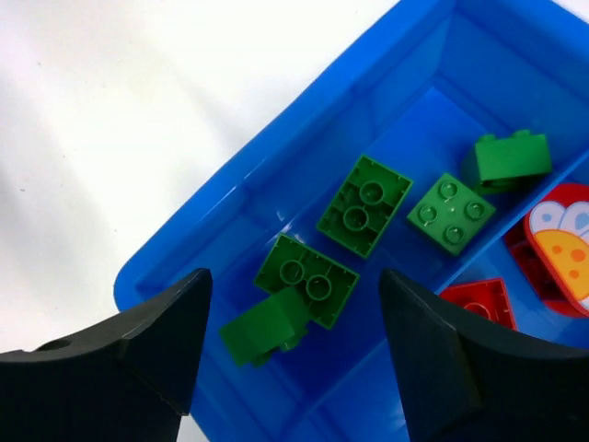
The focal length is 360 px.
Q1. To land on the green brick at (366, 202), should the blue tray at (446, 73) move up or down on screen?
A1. Down.

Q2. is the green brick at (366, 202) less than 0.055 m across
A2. Yes.

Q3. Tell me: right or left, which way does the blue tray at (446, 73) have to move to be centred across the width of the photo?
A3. Left.

